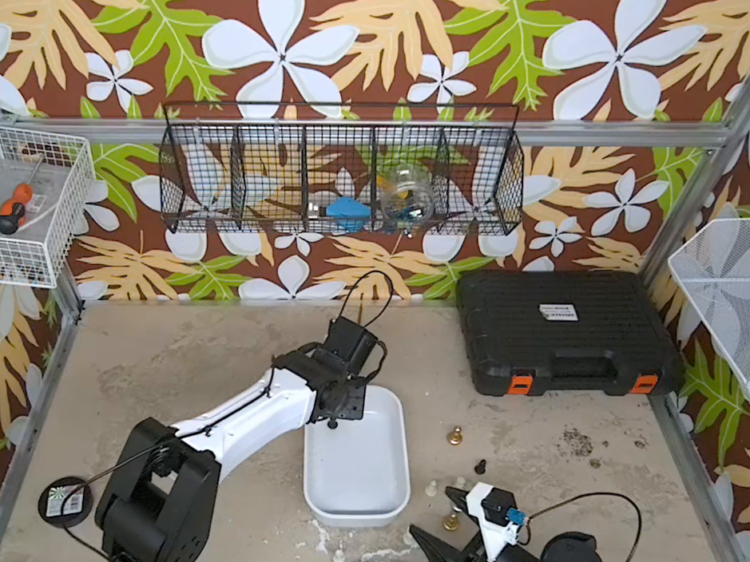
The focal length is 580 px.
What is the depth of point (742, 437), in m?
0.950
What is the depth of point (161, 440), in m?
0.534
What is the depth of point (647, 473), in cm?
99.0
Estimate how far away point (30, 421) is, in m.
1.110
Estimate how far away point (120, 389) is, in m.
1.095
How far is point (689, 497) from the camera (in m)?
0.968
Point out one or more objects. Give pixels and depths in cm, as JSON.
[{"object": "black tool case", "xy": [546, 332], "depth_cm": 110.7}]
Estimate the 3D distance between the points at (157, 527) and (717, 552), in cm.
88.2
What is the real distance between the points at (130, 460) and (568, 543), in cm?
46.3
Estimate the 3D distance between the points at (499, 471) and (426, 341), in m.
0.312
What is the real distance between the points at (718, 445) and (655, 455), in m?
0.104
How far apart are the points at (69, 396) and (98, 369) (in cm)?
7.4
